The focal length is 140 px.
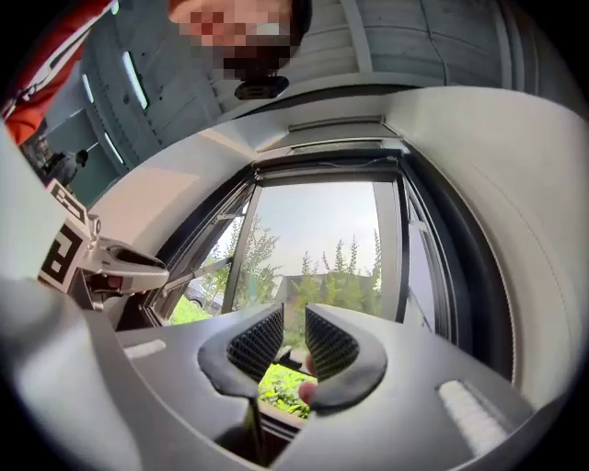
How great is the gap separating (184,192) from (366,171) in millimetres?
694

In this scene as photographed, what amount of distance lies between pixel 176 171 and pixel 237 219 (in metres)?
0.337

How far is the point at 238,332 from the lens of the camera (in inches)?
2.48

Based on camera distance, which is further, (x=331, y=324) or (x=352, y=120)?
(x=352, y=120)

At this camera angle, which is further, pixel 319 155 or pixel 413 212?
pixel 319 155

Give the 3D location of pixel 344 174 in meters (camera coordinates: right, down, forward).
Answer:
(0.217, -0.265, 0.548)

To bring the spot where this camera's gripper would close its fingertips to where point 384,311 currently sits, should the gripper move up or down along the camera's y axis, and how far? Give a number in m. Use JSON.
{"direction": "down", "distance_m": 0.185}

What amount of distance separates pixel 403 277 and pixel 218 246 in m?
0.702

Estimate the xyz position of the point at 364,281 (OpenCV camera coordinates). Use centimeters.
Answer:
(24.1, 15.2, 43.1)

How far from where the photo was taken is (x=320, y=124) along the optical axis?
906 mm

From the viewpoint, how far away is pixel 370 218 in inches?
19.52

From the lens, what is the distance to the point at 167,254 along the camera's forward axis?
35.2 centimetres

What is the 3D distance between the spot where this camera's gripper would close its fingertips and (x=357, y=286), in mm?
413

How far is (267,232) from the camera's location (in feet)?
2.041

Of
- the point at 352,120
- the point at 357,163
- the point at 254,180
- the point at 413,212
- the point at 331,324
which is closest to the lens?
the point at 331,324

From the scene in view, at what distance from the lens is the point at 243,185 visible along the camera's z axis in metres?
0.619

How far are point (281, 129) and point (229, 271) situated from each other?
104.4 centimetres

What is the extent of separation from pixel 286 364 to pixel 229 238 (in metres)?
0.562

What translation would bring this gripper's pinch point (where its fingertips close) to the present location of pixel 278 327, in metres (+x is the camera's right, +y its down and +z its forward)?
(-0.005, 0.017, -0.011)

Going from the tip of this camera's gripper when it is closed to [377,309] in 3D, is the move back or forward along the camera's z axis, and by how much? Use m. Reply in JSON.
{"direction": "forward", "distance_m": 0.273}

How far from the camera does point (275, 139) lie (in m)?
0.865

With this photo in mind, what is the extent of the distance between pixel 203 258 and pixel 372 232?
0.656 meters

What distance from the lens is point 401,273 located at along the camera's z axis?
365 mm

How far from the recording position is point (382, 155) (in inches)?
17.63

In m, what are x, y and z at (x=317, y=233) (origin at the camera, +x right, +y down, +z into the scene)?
(0.093, -0.012, 0.549)

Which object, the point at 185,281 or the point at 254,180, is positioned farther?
the point at 254,180

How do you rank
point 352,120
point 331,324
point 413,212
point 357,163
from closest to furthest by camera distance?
point 331,324, point 413,212, point 357,163, point 352,120
